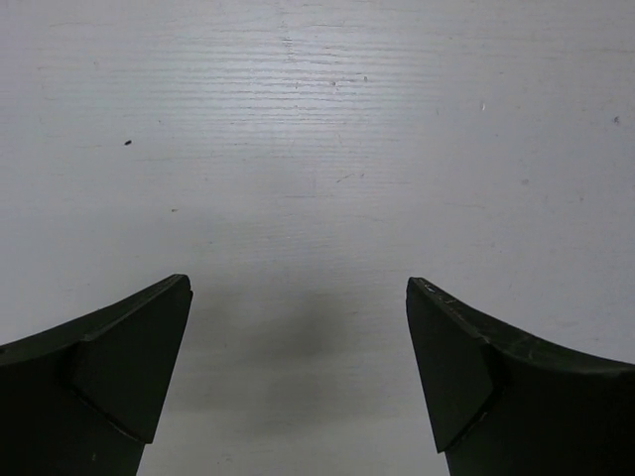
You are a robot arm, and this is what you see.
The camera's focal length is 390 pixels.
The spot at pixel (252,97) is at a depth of 218 millimeters.
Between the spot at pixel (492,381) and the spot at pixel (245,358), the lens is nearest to the spot at pixel (492,381).
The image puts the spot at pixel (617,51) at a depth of 234 millimeters.
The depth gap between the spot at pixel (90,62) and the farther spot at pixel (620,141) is 35 millimeters.
